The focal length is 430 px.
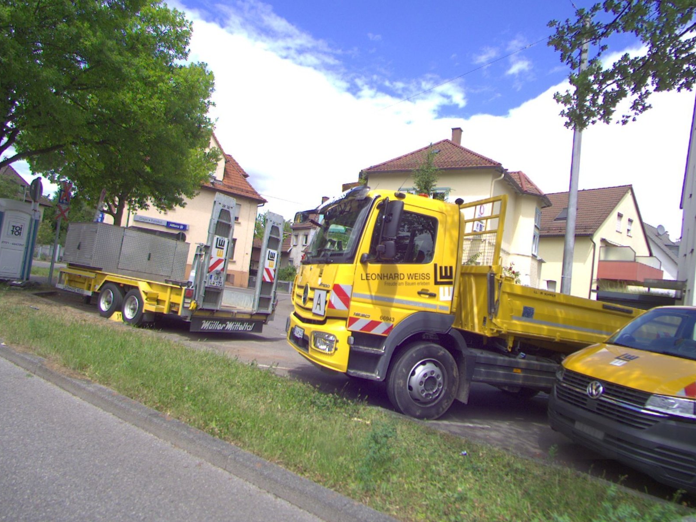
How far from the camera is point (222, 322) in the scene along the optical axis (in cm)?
901

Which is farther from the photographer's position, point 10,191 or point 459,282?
point 10,191

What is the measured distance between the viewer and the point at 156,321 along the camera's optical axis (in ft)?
34.3

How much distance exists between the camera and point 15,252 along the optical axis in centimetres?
1232

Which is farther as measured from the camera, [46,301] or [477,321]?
[46,301]

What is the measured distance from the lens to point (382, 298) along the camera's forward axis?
5.05 m

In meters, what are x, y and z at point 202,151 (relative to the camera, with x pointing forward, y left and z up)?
(22.80, 7.54, 5.48)

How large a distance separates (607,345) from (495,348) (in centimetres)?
159

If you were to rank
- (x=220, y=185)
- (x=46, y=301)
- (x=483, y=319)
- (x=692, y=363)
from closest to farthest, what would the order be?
1. (x=692, y=363)
2. (x=483, y=319)
3. (x=46, y=301)
4. (x=220, y=185)

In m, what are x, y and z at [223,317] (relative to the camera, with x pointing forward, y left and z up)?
(8.99, 2.58, -1.13)

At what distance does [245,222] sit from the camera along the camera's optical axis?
3814 cm

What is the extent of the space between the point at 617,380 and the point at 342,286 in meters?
3.10

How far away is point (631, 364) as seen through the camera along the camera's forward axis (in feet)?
13.5

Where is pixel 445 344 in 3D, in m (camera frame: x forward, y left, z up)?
(5.54, -1.28, -1.05)

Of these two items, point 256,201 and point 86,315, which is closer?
point 86,315

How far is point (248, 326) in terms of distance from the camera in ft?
31.7

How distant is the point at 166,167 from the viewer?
46.4ft

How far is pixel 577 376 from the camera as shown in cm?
450

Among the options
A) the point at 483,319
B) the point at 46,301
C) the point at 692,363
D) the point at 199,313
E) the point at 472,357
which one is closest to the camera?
the point at 692,363

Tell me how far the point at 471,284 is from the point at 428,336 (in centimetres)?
97

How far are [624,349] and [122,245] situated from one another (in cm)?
1066

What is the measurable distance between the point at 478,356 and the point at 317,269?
2341mm

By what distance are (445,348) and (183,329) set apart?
254 inches
